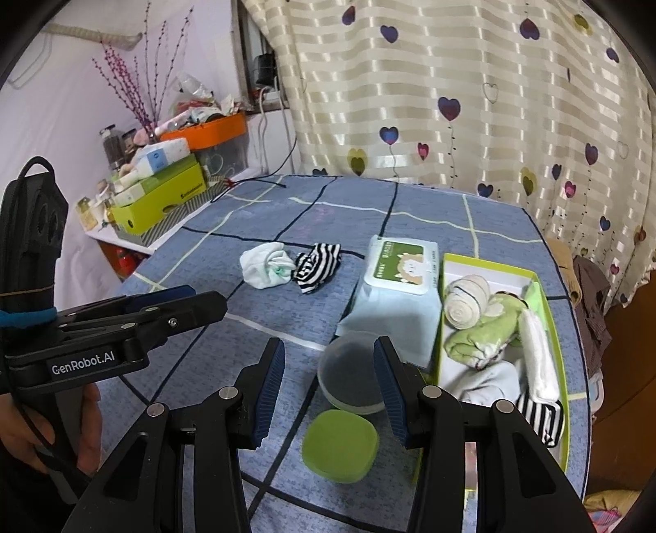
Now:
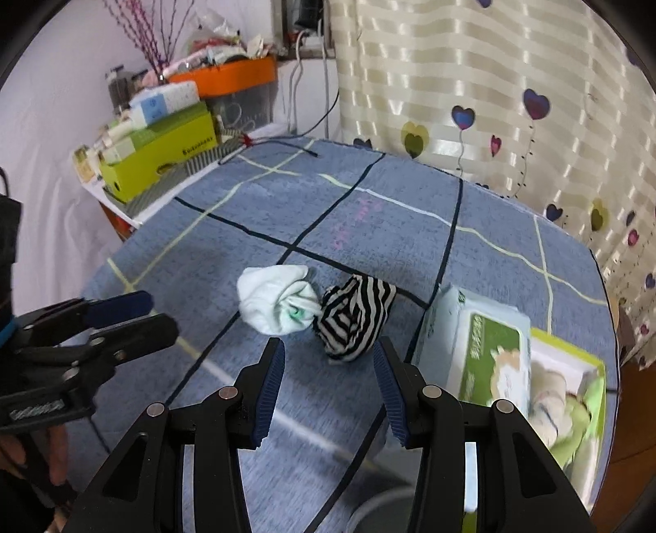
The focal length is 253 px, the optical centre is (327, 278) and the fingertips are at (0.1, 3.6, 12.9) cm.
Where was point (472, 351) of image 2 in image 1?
[389, 266]
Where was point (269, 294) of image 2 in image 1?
[261, 257]
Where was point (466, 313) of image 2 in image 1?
[387, 247]
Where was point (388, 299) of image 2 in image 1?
[335, 251]
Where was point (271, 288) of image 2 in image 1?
[262, 254]
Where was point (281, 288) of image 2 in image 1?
[268, 252]
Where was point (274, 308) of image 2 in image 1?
[265, 266]
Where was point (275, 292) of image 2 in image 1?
[264, 255]
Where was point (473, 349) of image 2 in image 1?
[389, 265]
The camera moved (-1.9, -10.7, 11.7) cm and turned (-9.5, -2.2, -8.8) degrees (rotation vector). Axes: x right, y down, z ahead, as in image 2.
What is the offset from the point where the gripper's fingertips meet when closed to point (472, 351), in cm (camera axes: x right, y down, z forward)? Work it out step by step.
In image 1: (389, 266)
Lens distortion: too large to triangulate
Estimated depth: about 14.3 cm
Right of the camera: about 9.7 cm
Down from the camera: about 4.8 cm
Offset = (right, down, depth) - fingertips = (9.7, 4.8, 14.3) - (0.1, 3.6, 12.9) = (9.6, 1.2, 1.4) cm
Between the fingers? no
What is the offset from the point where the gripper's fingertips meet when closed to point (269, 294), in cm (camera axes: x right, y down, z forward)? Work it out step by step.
In image 1: (261, 257)
Lens distortion: small
Without the rotation = (261, 257) rotated by (9.5, 2.2, 8.8) degrees = (277, 205)
Shift in y = 205 - 294 = -89 px
Pixels from centre = 205 - 278 = -73 px
Depth = (focal length * move down - pixels from centre * move ahead) / shift = (253 * (-10.7) - (-73) * 11.7) / (-89) = (-2707.1 - (-854.1)) / (-89) = -1853 / (-89) = 20.8 cm
Right of the camera = (x - centre x) * depth / focal length = (269 - 327) * 20.8 / 253 = -4.8 cm
Down from the camera = (y - centre y) * depth / focal length = (294 - 278) * 20.8 / 253 = 1.3 cm
Offset = (right, down, depth) - fingertips = (-4.8, 1.3, 20.8) - (0.1, 3.6, 12.9) = (-4.9, -2.3, 7.9) cm
Between the fingers? no
